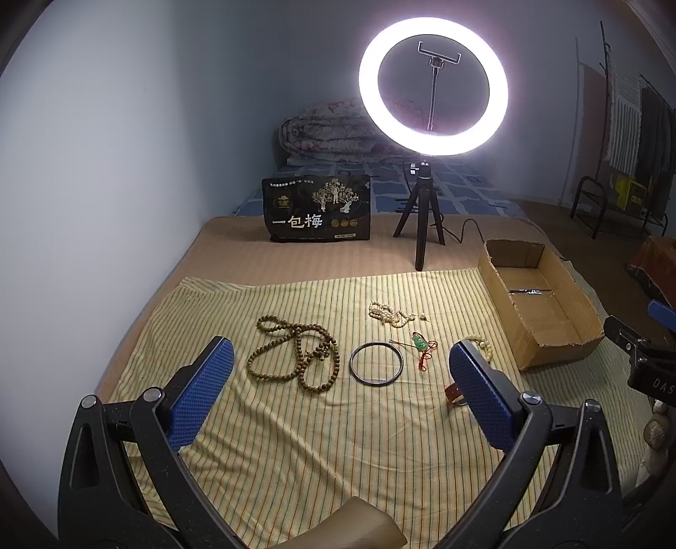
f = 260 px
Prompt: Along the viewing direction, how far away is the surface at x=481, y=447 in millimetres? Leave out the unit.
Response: 213

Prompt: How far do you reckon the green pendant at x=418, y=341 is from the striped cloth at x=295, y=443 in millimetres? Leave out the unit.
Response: 217

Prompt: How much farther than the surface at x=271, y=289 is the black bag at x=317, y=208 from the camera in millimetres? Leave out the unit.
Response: 101

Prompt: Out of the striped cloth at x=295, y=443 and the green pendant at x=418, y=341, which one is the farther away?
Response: green pendant

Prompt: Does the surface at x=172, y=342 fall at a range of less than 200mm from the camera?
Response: No.

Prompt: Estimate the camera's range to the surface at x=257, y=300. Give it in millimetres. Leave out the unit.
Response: 436

